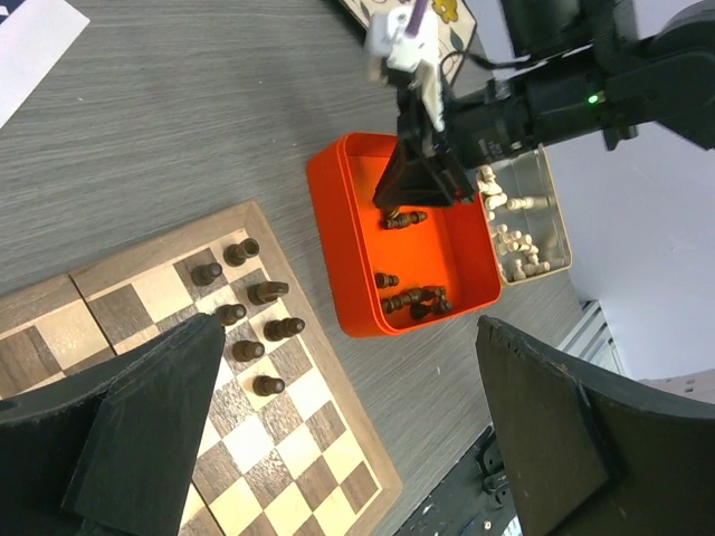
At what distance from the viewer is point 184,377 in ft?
0.379

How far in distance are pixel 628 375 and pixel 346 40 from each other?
2.341 ft

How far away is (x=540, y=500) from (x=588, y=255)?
28.49 inches

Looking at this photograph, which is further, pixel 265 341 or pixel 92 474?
pixel 265 341

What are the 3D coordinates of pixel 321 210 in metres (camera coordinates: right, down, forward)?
(-0.035, -0.055, 0.407)

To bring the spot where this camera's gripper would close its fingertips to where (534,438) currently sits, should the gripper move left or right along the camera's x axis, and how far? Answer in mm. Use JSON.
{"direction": "right", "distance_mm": 45}

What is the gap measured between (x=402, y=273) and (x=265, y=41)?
26.6cm

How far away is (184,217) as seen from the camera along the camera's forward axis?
340 mm

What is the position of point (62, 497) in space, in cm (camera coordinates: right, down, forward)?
(-4.6, 3.5, 6.8)

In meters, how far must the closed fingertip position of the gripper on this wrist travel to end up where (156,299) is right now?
0.194

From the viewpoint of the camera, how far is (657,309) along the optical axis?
69.2 cm

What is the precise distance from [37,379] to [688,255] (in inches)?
30.38

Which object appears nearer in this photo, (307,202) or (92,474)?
(92,474)

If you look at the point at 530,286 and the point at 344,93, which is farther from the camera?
the point at 530,286

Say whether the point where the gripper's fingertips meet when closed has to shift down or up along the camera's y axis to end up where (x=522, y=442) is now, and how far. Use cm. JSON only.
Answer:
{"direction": "down", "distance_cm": 2.5}

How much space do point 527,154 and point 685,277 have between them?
30.2 cm

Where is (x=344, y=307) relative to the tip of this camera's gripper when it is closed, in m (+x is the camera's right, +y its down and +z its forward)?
(-0.009, 0.016, 0.252)

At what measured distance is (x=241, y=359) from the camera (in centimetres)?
31.5

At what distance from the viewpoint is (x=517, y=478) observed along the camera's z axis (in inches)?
4.42

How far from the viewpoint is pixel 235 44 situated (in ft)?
1.302

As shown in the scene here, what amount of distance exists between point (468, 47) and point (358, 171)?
297 mm

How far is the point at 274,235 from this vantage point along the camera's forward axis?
35.8 centimetres

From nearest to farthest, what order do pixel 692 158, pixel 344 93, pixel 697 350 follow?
pixel 344 93 < pixel 692 158 < pixel 697 350

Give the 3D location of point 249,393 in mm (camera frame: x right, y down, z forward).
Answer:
(-79, 90, 319)

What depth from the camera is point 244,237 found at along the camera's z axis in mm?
340

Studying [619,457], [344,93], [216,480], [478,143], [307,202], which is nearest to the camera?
[619,457]

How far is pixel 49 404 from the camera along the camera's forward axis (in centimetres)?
7.1
